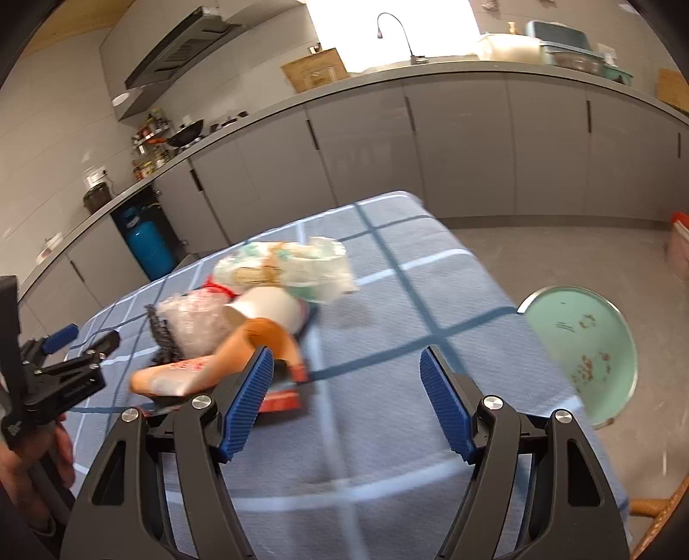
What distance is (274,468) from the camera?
15.3 centimetres

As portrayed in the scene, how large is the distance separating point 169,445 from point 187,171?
1708mm

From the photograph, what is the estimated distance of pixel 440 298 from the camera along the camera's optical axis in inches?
9.52

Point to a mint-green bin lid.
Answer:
(590, 345)

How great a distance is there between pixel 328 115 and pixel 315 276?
3.407 ft

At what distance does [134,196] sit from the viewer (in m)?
1.406

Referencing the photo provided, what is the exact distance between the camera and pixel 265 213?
140.0cm

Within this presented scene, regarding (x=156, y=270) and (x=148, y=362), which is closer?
(x=148, y=362)

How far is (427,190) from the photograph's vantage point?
1088 millimetres

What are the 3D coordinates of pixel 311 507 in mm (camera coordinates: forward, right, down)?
(124, -22, 144)

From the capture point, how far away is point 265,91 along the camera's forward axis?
139.4 cm

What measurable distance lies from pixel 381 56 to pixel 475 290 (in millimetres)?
1567

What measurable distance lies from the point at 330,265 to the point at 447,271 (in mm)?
136

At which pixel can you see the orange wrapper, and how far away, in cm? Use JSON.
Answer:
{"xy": [207, 371], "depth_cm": 15.7}

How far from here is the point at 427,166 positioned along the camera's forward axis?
1.017 m

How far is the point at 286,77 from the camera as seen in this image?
4.288 feet

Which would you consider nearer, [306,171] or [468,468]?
[468,468]

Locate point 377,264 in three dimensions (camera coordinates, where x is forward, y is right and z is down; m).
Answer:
(0.310, 0.037, -0.022)

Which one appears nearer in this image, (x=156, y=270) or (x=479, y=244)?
(x=479, y=244)
